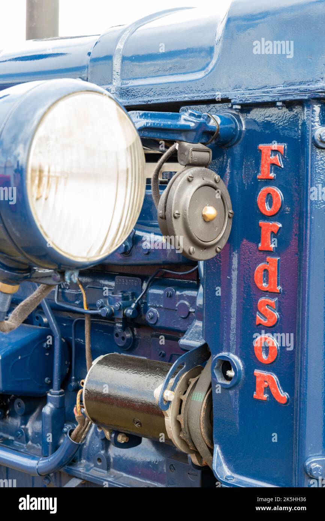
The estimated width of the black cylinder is 13 centimeters.
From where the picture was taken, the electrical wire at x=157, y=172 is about 117 centimeters away.
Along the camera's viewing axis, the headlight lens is 99 centimeters out.
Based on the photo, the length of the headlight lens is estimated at 17 centimeters.
